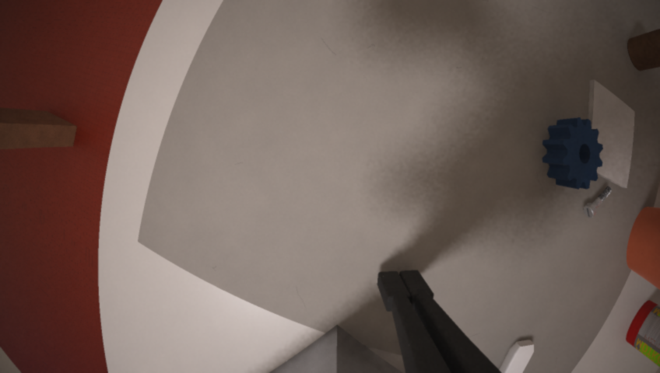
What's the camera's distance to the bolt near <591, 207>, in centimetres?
11.9
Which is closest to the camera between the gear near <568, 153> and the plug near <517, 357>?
gear
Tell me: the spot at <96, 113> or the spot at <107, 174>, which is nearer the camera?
spot at <107, 174>
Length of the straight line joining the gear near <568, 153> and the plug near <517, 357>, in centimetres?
13.3
